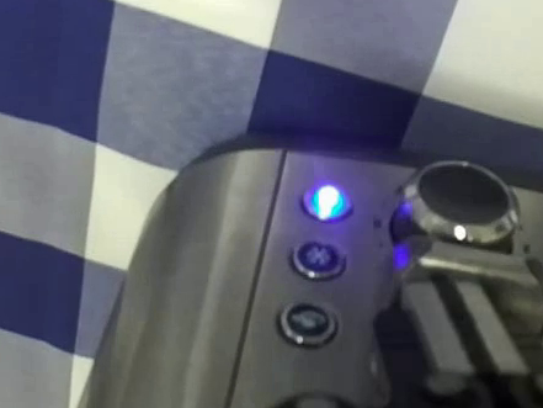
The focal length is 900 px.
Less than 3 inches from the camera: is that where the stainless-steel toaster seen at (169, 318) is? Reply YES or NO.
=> NO
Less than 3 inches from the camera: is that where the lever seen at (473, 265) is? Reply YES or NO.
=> NO
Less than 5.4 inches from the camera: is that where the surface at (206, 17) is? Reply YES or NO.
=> NO
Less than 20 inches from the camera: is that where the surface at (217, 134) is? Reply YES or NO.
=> YES
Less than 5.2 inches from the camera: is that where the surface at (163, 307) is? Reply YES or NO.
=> NO
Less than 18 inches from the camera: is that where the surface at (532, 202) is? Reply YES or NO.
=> YES
